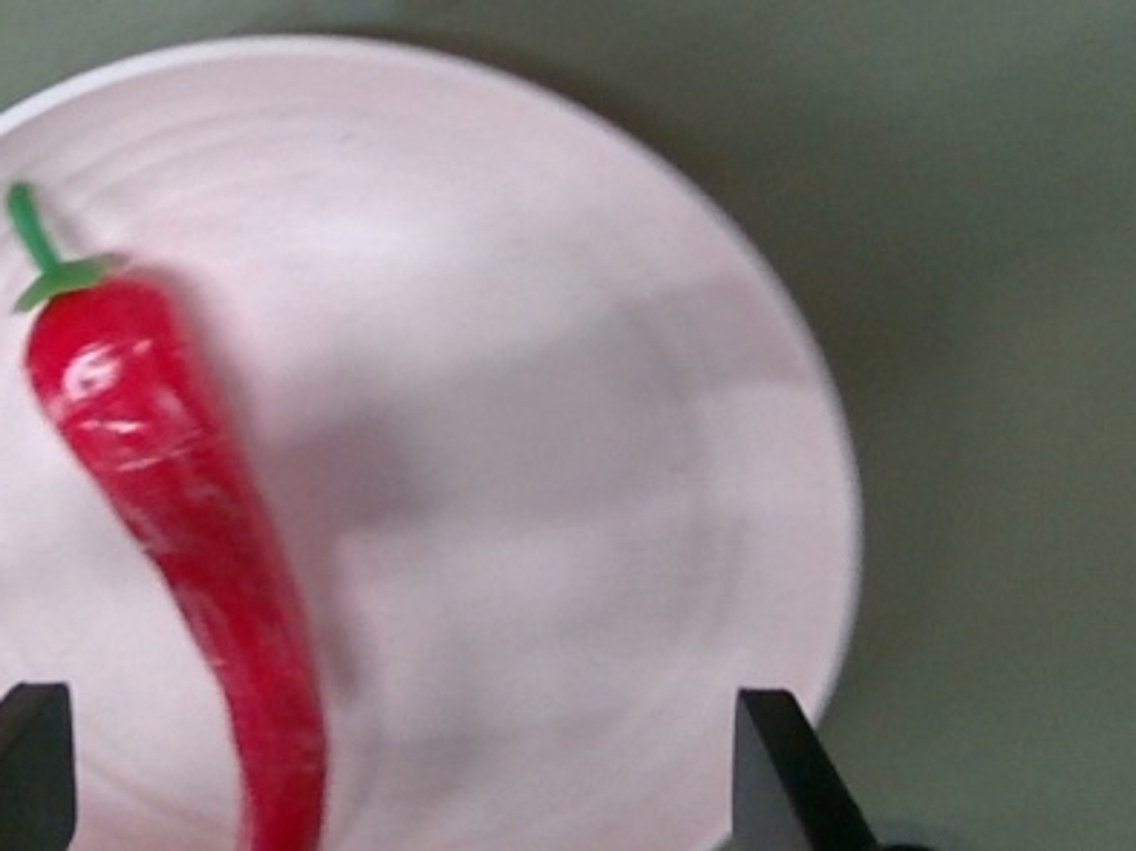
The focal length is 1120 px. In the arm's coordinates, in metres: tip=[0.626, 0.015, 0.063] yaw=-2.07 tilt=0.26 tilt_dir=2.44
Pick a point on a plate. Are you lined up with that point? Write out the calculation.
Plate: pixel (537, 408)
Spot straight below the gripper: (441, 504)
Gap right in the image ≈ 0.019 m
Gap up in the image ≈ 0.021 m
Image right, in the arm's axes = (cos(yaw), sin(yaw)) = (cos(-2.07), sin(-2.07)) = (-0.479, -0.878)
Image up, in the arm's axes = (-sin(yaw), cos(yaw)) = (0.878, -0.479)
Move = gap right × image right + gap up × image up = 0.019 × (-0.479, -0.878) + 0.021 × (0.878, -0.479) = (0.009, -0.027) m
New position = tip + move = (0.626, 0.015) + (0.009, -0.027) = (0.635, -0.012) m
Length of the move = √(0.009² + (-0.027)²) = 0.028 m
Lined up (within 0.02 m)? 0.028 ≥ 0.02, so no
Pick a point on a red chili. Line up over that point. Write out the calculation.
Red chili: pixel (128, 393)
Spot straight below the gripper: (441, 504)
Gap right in the image ≈ -0.056 m
Gap up in the image ≈ 0.029 m
Image right, in the arm's axes = (cos(yaw), sin(yaw)) = (cos(-2.07), sin(-2.07)) = (-0.479, -0.878)
Image up, in the arm's axes = (-sin(yaw), cos(yaw)) = (0.878, -0.479)
Move = gap right × image right + gap up × image up = -0.056 × (-0.479, -0.878) + 0.029 × (0.878, -0.479) = (0.052, 0.035) m
New position = tip + move = (0.626, 0.015) + (0.052, 0.035) = (0.678, 0.050) m
Length of the move = √(0.052² + 0.035²) = 0.063 m
Already lined up (within 0.02 m)? 0.063 ≥ 0.02, so no
